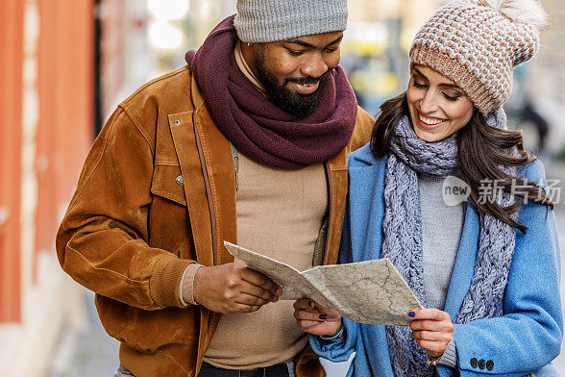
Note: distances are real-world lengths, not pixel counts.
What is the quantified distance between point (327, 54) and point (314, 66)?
7 centimetres

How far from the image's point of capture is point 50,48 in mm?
7675

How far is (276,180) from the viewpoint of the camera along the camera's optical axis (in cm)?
298

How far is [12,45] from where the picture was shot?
5.80 meters

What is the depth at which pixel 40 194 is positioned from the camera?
25.1 feet

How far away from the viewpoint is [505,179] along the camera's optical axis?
2.74 metres

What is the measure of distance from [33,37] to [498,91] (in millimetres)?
4693

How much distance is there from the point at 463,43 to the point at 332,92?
493mm

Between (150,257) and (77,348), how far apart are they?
17.0 ft

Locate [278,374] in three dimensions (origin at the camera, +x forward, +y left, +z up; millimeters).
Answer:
(3034, 13, -552)

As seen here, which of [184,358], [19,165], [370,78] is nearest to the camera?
[184,358]

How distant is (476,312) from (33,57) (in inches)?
193

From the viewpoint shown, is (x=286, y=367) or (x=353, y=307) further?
(x=286, y=367)

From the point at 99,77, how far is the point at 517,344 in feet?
33.8

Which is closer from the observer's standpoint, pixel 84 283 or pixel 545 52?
pixel 84 283

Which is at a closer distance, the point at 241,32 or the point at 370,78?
the point at 241,32

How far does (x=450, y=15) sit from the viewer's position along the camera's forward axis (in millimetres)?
2794

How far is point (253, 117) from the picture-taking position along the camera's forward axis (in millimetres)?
2926

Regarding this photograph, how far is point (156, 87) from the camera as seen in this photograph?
298cm

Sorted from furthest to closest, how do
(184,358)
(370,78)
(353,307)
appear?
(370,78)
(184,358)
(353,307)

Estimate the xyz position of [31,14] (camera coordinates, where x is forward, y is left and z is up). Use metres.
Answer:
(6.72, 1.65, 1.14)

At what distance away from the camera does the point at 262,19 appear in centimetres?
286

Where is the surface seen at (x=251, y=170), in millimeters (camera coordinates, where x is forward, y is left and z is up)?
(2960, 90, 51)
